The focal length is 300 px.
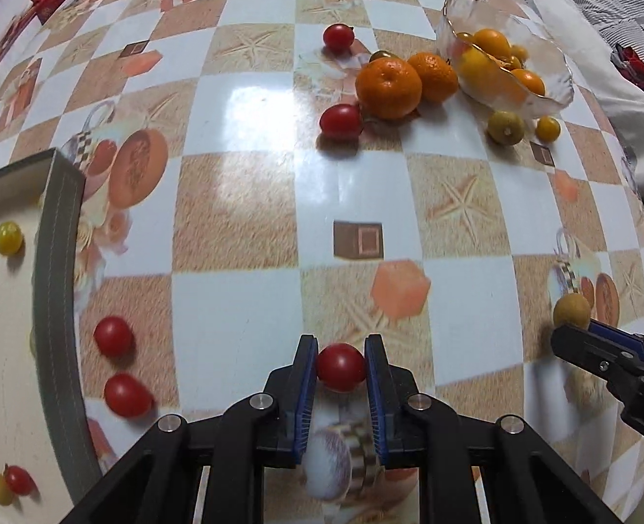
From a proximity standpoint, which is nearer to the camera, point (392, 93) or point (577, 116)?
point (392, 93)

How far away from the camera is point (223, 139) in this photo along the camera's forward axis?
154 millimetres

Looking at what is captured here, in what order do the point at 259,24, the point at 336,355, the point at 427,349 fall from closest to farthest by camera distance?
the point at 336,355 → the point at 427,349 → the point at 259,24

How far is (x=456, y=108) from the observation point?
0.179 m

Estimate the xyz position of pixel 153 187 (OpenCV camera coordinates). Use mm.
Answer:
(-93, -41, 144)

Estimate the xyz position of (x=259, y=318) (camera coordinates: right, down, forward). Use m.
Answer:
(-0.029, 0.026, 0.135)

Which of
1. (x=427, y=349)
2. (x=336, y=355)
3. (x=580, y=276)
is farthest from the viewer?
(x=580, y=276)

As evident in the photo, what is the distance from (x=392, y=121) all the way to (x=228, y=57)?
0.403ft

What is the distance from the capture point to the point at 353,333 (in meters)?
0.138

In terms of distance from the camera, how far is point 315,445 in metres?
0.124

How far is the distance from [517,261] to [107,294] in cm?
23.4

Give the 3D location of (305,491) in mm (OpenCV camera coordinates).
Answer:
(-10, 112, 118)

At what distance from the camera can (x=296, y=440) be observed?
0.224ft

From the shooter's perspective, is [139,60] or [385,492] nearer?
[385,492]

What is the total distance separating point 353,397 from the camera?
0.131 m

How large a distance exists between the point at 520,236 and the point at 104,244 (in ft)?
0.807

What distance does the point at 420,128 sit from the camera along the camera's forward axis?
0.170 m

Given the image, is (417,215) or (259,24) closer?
(417,215)

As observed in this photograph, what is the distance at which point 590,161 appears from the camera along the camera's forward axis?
0.188 metres

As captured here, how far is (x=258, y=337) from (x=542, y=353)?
16.6 cm

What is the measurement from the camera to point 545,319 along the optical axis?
0.150 m

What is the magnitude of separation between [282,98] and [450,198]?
0.384 feet

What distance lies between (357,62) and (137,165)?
159mm
